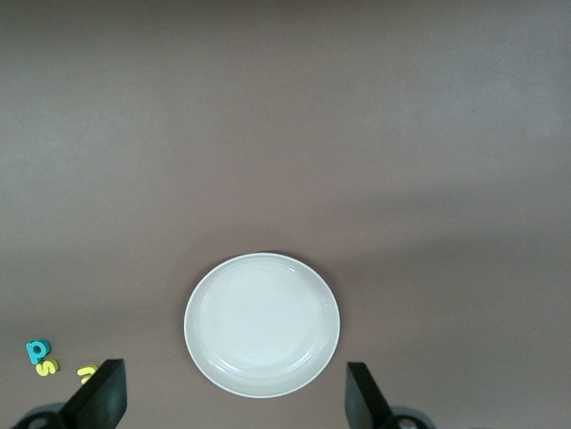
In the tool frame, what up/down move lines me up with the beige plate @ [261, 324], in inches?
3.9 inches down
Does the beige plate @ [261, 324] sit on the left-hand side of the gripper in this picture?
No
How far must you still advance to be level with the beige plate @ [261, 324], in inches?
12.8 inches
